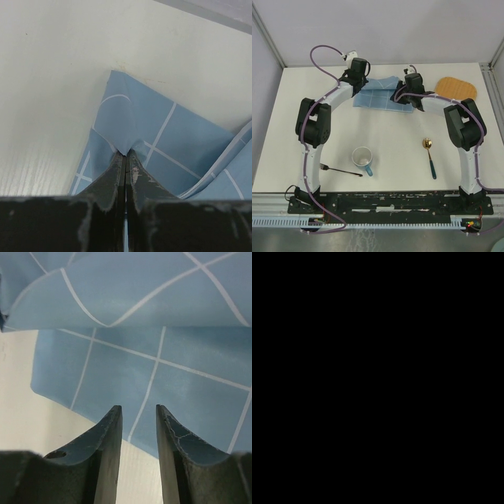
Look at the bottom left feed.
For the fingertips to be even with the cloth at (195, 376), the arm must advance 5 cm.
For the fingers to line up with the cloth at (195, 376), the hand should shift 5 cm to the right.
